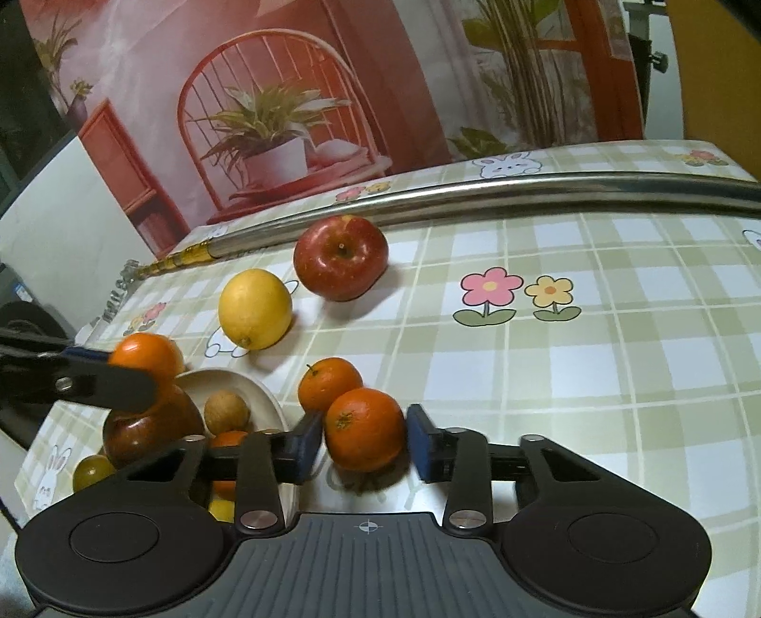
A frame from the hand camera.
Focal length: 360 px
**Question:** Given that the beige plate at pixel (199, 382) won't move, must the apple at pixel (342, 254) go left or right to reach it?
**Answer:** Left.

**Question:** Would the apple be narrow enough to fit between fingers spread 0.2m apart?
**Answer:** Yes.

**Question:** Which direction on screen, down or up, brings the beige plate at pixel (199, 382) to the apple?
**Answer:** Up.

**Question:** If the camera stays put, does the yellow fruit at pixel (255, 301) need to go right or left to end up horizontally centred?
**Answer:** Right.

